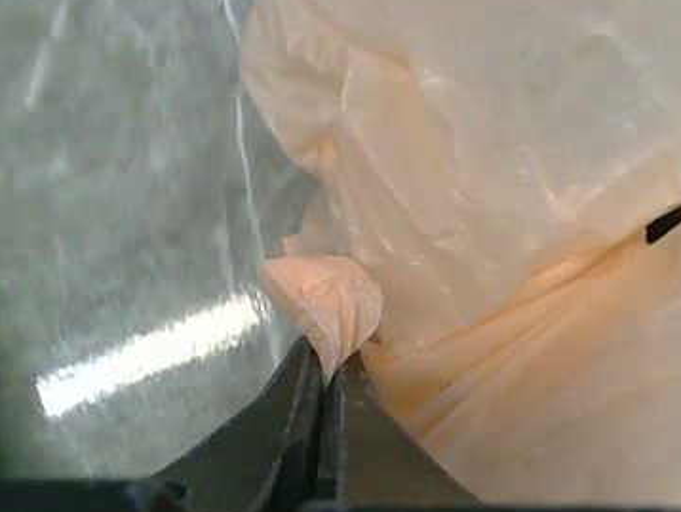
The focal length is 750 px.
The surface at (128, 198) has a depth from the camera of 279 millimeters.
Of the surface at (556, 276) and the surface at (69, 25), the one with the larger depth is the surface at (69, 25).
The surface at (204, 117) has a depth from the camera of 286 millimeters.
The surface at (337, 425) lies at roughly 99 millimeters from the camera.
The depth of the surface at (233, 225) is 279 millimeters.
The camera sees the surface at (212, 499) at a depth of 72 millimeters.
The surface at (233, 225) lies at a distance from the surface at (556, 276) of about 144 millimeters.
